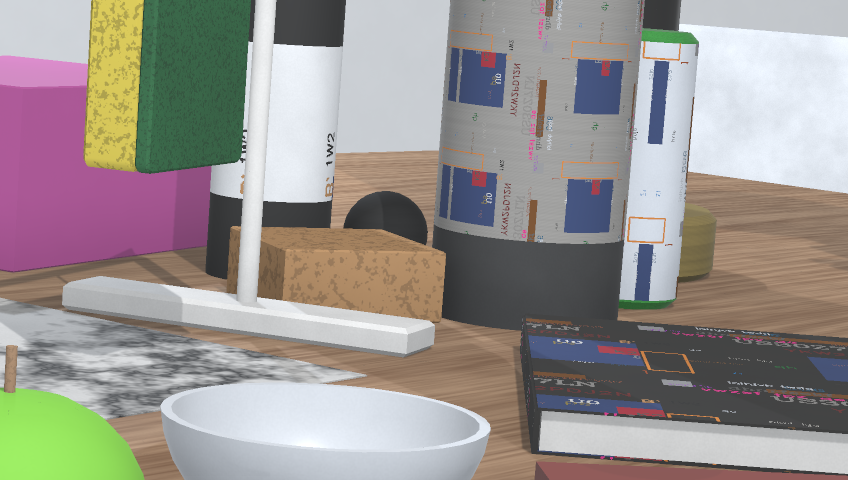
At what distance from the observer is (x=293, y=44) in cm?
109.0

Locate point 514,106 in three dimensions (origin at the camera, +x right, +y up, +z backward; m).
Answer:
(0.040, 0.059, -1.009)

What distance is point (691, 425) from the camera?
76.4 centimetres

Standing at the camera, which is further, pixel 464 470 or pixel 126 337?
pixel 126 337

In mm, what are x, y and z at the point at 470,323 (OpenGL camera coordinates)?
(21, -37, -1027)

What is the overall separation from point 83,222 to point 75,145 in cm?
3.9

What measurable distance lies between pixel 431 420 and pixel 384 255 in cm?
34.3

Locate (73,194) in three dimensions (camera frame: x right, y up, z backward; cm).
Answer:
(-17.0, 2.2, -111.3)

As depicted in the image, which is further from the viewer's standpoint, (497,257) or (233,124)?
(497,257)

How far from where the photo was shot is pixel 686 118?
110.5 cm

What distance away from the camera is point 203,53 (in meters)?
0.851

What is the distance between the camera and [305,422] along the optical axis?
0.680 m

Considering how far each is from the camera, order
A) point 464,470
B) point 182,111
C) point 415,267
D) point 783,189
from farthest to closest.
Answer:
1. point 783,189
2. point 415,267
3. point 182,111
4. point 464,470

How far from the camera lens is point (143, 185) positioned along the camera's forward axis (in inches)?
45.81

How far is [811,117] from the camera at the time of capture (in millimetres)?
2135

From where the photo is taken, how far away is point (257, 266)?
96.5cm

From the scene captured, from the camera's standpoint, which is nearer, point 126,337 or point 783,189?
point 126,337

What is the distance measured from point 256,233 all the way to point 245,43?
10.8 cm

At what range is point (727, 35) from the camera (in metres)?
2.156

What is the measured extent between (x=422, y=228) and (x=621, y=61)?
173 millimetres

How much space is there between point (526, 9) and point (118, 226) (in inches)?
10.34

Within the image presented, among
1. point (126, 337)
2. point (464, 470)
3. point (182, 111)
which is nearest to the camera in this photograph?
point (464, 470)

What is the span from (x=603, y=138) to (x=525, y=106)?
0.128ft
